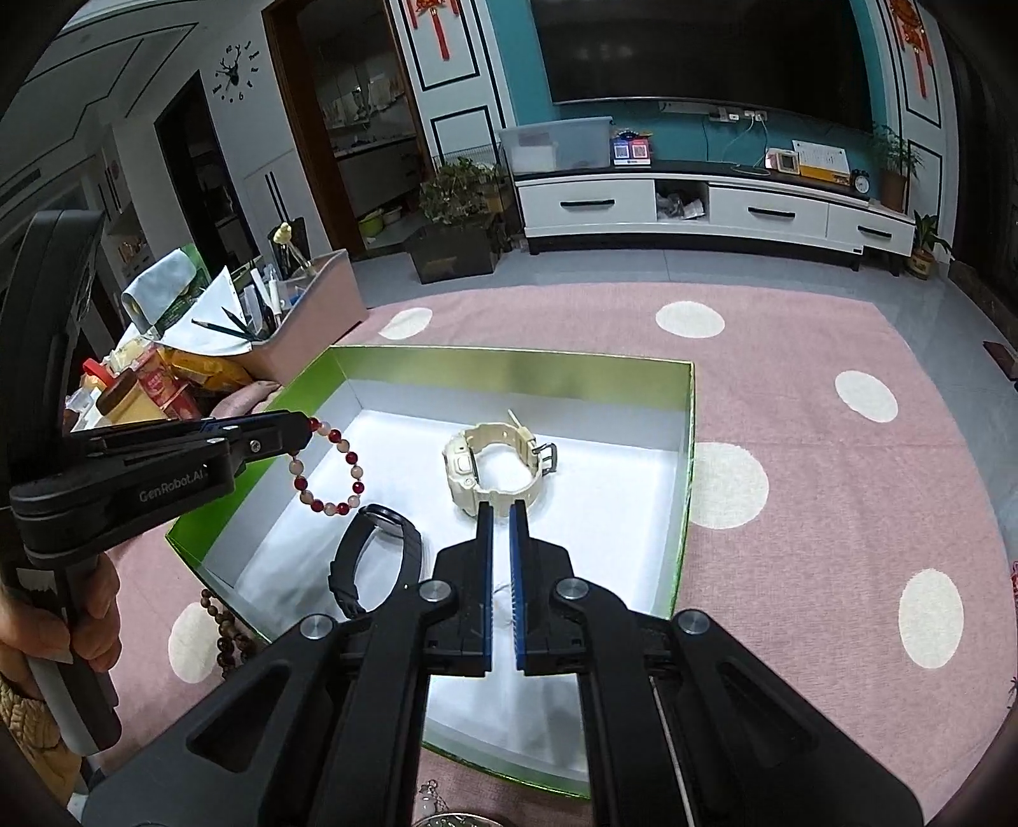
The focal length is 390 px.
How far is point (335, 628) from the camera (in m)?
0.07
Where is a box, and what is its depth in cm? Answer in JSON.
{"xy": [616, 417], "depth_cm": 23.8}
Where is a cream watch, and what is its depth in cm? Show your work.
Location: (464, 446)
Endpoints: (449, 489), (553, 443)
Span in the image = sqrt((553 - 449)**2 + (489 - 443)**2) = 114 px
True span ~ 6.8 cm
Depth = focal length * true span / span in the image = 390 * 6.8 / 114 = 23.3 cm
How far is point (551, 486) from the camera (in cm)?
24.3
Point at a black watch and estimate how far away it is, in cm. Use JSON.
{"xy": [373, 518], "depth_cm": 22.4}
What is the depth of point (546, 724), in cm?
13.8
